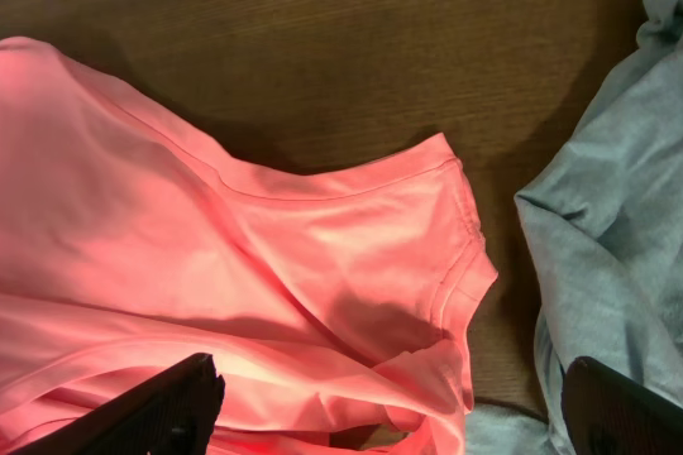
Along the direction of approach, how far does the pale grey-blue garment at (657, 216) lie ahead of the tips?
approx. 98mm

Tell me the sideways offset of the pale grey-blue garment at (657, 216) relative to the end effector.
119mm to the right

Would moving the gripper 400mm in its pointing direction leave it still before the pink fabric at (176, 252)? True or false?
false

The pink fabric at (176, 252) - right of the hand or not? True or false?
false

